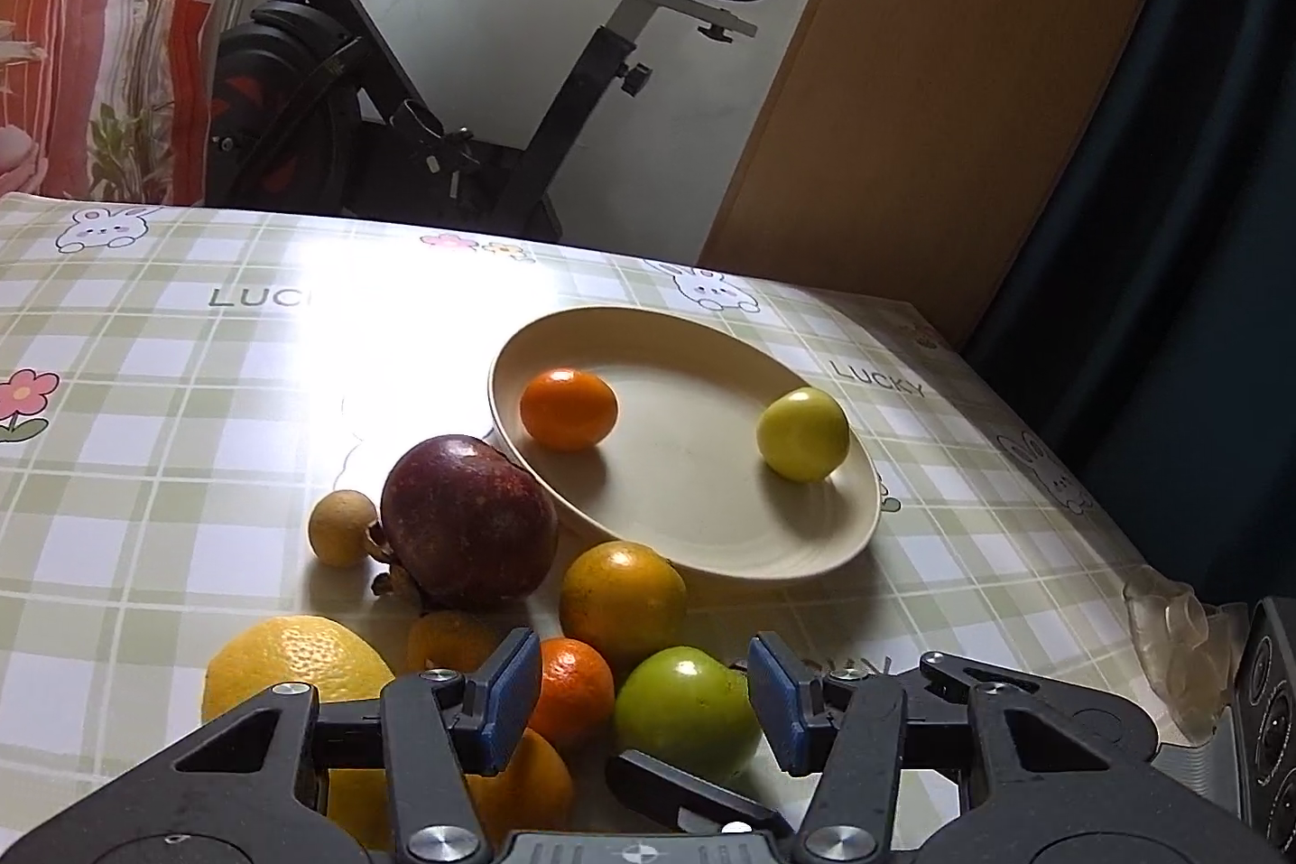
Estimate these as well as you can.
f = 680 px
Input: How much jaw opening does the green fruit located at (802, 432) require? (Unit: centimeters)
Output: 4.5 centimeters.
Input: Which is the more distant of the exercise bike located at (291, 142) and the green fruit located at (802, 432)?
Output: The exercise bike.
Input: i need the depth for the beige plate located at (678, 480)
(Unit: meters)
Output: 0.310 meters.
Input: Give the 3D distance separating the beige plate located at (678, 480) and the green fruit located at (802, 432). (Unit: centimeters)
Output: 6.4 centimeters.
